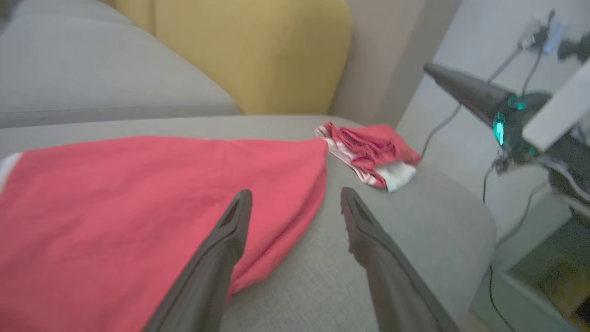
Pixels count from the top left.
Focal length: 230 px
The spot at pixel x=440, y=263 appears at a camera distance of 0.29 metres.
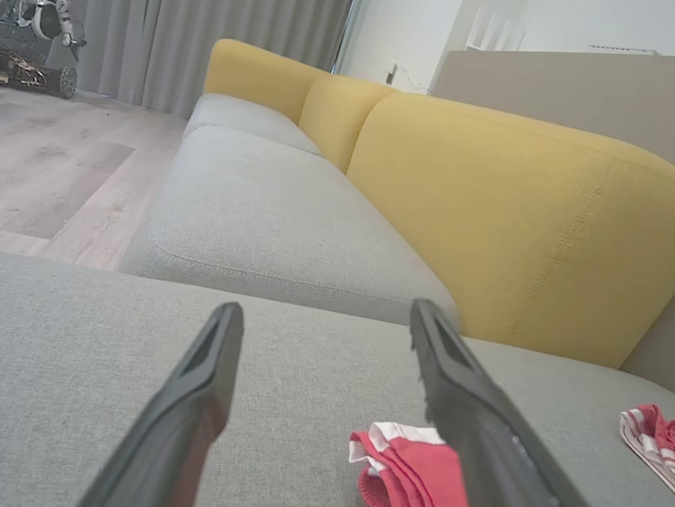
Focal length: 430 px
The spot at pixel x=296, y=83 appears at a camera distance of 2.72 metres.
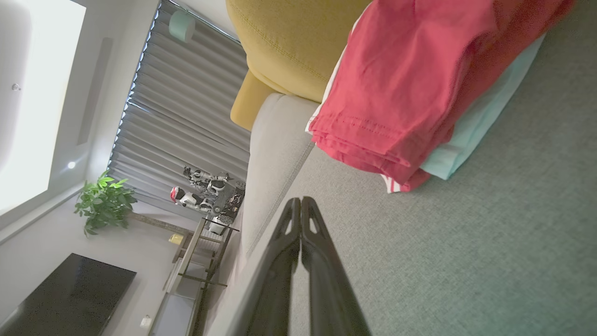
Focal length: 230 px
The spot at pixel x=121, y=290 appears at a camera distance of 2.43 metres.
